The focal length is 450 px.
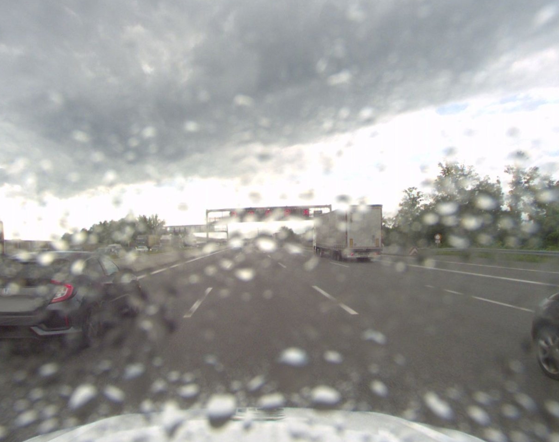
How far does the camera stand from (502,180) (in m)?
58.7

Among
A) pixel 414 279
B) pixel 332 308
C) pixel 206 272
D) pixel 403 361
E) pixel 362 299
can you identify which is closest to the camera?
pixel 403 361

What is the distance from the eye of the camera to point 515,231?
5655 cm

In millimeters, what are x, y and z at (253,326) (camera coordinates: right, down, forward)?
(-503, 1907, 8117)

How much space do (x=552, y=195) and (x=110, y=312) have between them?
50038mm

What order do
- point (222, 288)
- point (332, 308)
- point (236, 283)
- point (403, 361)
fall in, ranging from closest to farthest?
point (403, 361)
point (332, 308)
point (222, 288)
point (236, 283)

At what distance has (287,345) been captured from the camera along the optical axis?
6.50 meters

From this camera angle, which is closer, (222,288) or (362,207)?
(222,288)

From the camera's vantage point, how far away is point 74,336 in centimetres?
591

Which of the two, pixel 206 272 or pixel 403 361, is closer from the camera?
pixel 403 361

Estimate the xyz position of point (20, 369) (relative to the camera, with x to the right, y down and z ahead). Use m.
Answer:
(-2.58, 1.45, 4.19)

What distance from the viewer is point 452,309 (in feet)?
32.6

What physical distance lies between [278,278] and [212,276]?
3.16m

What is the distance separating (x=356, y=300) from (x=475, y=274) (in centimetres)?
1049

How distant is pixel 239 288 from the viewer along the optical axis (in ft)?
48.4

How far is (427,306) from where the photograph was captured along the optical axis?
414 inches

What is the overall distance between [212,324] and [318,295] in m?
4.98

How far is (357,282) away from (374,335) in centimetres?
937

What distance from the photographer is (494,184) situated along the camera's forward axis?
59800 millimetres

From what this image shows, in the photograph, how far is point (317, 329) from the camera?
25.4ft

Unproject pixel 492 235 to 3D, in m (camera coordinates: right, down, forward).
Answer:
(25.72, 1.83, 57.45)

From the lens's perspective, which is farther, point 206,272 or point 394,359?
point 206,272

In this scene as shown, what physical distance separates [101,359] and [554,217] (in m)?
48.2
